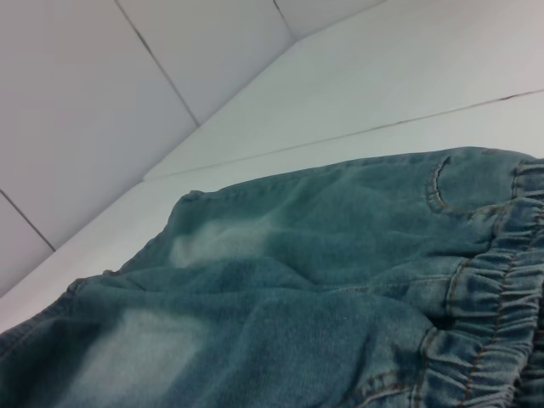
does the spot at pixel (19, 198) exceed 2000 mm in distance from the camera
No.
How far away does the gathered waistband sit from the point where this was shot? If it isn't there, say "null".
About 241 mm.
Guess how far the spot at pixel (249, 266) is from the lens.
Estimated at 395 mm.
